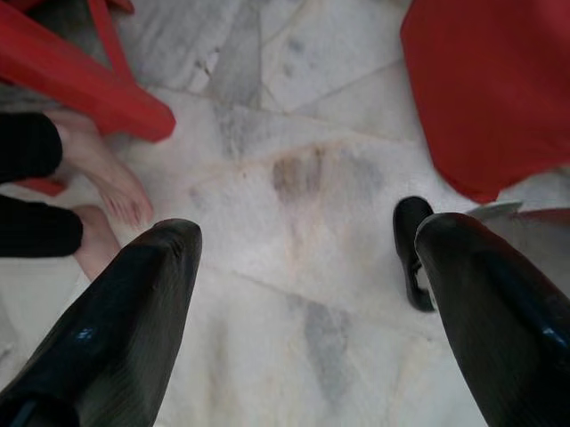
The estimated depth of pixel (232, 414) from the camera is 64.9 cm.
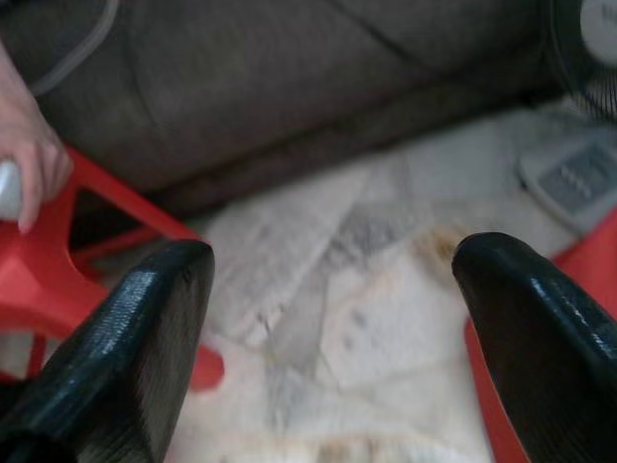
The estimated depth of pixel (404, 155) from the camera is 87.5 cm.
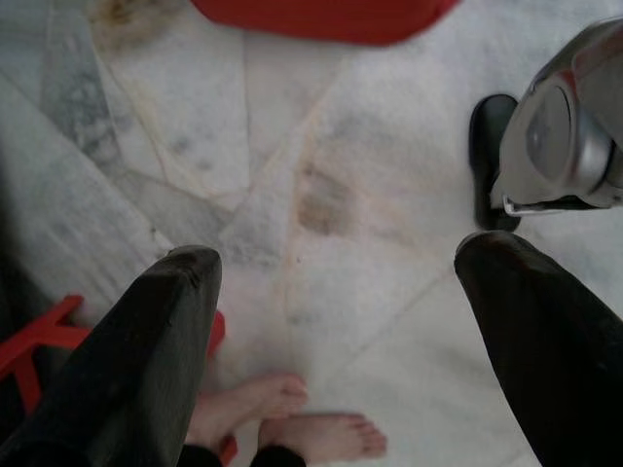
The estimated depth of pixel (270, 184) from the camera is 60.9 cm.
